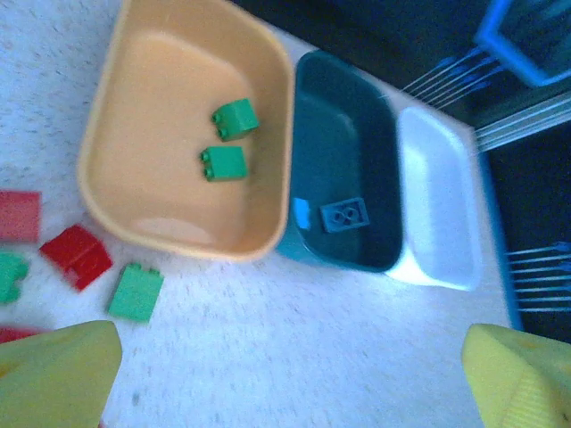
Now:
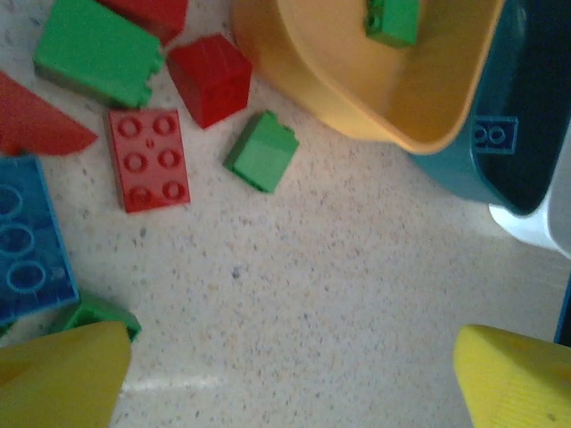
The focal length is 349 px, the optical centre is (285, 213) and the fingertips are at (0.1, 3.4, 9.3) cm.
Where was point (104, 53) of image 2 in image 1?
out of view
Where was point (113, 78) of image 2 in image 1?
out of view
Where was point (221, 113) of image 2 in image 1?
[91, 276]
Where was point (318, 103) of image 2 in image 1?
[162, 247]
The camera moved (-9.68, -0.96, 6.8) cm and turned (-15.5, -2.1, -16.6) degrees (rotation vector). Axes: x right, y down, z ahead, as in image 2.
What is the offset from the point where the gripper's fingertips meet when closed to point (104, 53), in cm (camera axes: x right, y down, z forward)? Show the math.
Match in image 1: out of view, so can't triangulate
Depth ≈ 13.9 cm
Right of the camera ≈ -7.3 cm
Down from the camera ≈ -6.5 cm
Offset = (right, down, depth) - fingertips = (-7.3, -6.5, 13.9) - (0.1, 3.4, 9.3) = (-7.4, -9.9, 4.6) cm
Between the fingers? no
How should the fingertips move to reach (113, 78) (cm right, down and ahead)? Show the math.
Match in image 1: out of view, so can't triangulate
Depth ≈ 14.2 cm
Right of the camera = (x - centre x) · depth / focal length = (113 - 285) · 14.2 / 349 = -7.0 cm
Down from the camera = (y - centre y) · depth / focal length = (78 - 213) · 14.2 / 349 = -5.5 cm
Offset = (right, down, depth) - fingertips = (-7.0, -5.5, 14.2) - (0.1, 3.4, 9.3) = (-7.1, -8.9, 4.9) cm
Between the fingers? no
